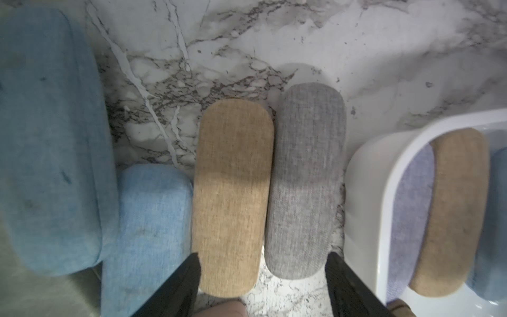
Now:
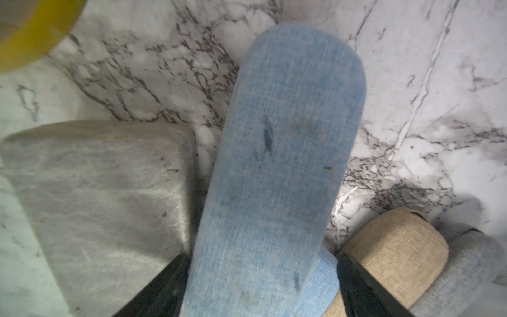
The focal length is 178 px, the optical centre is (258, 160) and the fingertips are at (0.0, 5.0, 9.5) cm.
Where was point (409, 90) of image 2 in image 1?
[159, 12]
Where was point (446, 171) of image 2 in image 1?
[249, 55]
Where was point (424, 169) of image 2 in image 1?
[227, 63]
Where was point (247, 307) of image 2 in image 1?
[34, 212]
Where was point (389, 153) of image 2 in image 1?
[184, 65]
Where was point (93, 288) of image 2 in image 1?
out of view
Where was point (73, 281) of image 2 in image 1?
out of view
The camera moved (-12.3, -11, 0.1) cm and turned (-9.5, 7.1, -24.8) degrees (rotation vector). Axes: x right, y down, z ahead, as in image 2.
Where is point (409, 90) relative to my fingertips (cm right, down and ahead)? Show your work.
Match in image 1: (159, 12)
Lens distortion: small
Corrected for the turn = (159, 12) rotated by (9.5, -7.1, 24.8) degrees = (206, -103)
Disparity in x = 206 - 409 = -203 px
Pixels from centre = 206 - 258 = -52 px
Depth = (focal length × move right - pixels from centre × move ahead) / disparity = (178 × (-12.3) - (-52) × 0.1) / (-203) = (-2189.4 - (-5.2)) / (-203) = -2184.2 / (-203) = 10.8 cm
Right of the camera ≈ 9.2 cm
Down from the camera ≈ -4.0 cm
Offset = (right, down, depth) - fingertips = (9.2, -4.0, 10.8) - (0.0, 5.0, 9.5) = (9.2, -9.0, 1.3) cm
Between the fingers? no
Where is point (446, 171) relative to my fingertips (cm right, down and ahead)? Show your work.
Match in image 1: (249, 55)
Lens distortion: small
Corrected for the turn = (249, 55) rotated by (9.5, -7.1, 24.8) degrees = (282, 14)
Disparity in x = 282 - 446 = -164 px
Pixels from centre = 282 - 258 = 24 px
Depth = (focal length × move right - pixels from centre × move ahead) / disparity = (178 × (-12.3) - 24 × 0.1) / (-164) = (-2189.4 - 2.4) / (-164) = -2191.8 / (-164) = 13.4 cm
Right of the camera = (x - centre x) × depth / focal length = (446 - 258) × 13.4 / 178 = 14.2 cm
Down from the camera = (y - centre y) × depth / focal length = (171 - 160) × 13.4 / 178 = 0.8 cm
Offset = (right, down, depth) - fingertips = (14.2, 0.8, 13.4) - (0.0, 5.0, 9.5) = (14.2, -4.2, 3.9) cm
Between the fingers? no
